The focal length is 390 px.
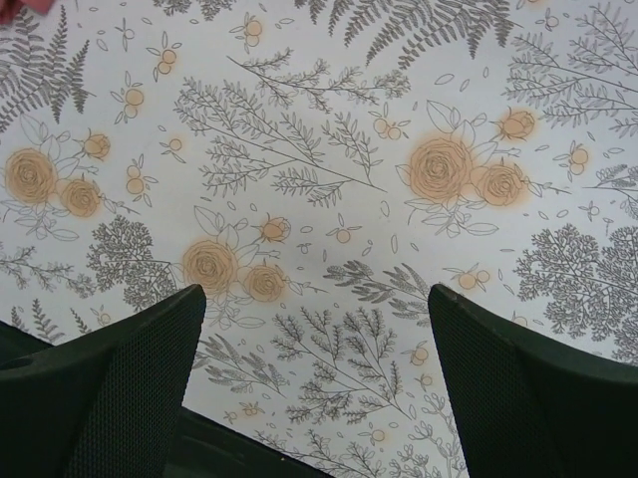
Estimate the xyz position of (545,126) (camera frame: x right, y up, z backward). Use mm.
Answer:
(145, 75, -249)

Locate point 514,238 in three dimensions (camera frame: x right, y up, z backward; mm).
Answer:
(130, 3, -259)

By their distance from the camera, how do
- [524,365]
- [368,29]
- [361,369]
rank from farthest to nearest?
[361,369] > [368,29] > [524,365]

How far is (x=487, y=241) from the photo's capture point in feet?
0.856

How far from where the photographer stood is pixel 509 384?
8.6 centimetres

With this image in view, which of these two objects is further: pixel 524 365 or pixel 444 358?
pixel 444 358

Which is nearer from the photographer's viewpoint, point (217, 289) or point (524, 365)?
point (524, 365)

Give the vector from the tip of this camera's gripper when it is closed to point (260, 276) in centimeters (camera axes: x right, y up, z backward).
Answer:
(-4.0, -0.4, -12.7)

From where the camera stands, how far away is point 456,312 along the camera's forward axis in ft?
0.394

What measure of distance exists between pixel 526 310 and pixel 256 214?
0.196 m

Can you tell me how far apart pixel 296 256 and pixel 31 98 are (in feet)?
0.719

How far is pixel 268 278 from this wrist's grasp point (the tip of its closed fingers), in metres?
0.132

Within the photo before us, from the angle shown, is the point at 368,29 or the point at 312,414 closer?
the point at 368,29

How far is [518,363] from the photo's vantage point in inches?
3.21

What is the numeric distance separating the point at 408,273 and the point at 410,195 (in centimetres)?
5.3

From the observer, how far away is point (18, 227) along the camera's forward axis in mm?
287

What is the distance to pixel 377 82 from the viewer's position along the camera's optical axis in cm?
25.4

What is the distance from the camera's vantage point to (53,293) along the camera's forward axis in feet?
0.956

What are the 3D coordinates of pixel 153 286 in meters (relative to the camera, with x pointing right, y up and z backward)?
(-0.121, -0.031, -0.284)

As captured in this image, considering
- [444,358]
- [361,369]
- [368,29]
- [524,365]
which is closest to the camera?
[524,365]

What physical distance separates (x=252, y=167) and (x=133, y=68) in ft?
0.351

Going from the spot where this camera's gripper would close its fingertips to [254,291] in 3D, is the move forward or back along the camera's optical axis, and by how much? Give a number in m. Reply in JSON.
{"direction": "forward", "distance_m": 0.129}

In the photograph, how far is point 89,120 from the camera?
0.273 meters

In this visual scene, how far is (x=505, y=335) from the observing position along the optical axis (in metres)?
0.094

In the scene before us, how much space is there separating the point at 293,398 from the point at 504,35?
0.284m

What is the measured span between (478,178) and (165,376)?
222 mm

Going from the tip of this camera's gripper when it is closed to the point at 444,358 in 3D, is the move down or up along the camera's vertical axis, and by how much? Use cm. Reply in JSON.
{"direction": "down", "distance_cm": 2.0}
